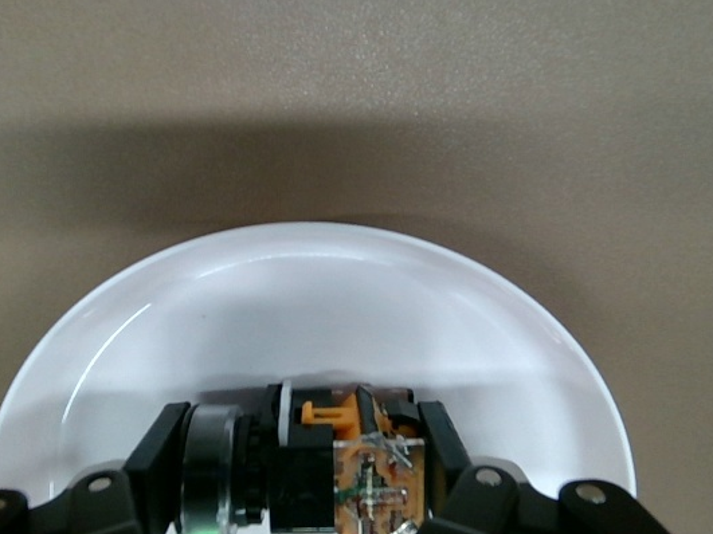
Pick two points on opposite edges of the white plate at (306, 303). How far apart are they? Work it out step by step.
Real size ~ 15.1 cm
Opposite edges: (24, 365), (586, 357)
Size in pixels = sqrt((586 - 24)**2 + (365 - 357)**2) = 562 px
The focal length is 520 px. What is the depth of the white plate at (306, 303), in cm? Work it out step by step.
Depth = focal length * real size / size in pixels = 520 * 15.1 / 562 = 14.0 cm
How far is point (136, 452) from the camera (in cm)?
12.5
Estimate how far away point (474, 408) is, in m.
0.157
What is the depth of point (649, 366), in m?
0.159
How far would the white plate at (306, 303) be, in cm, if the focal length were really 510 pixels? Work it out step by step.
Depth = focal length * real size / size in pixels = 510 * 15.1 / 562 = 13.7 cm
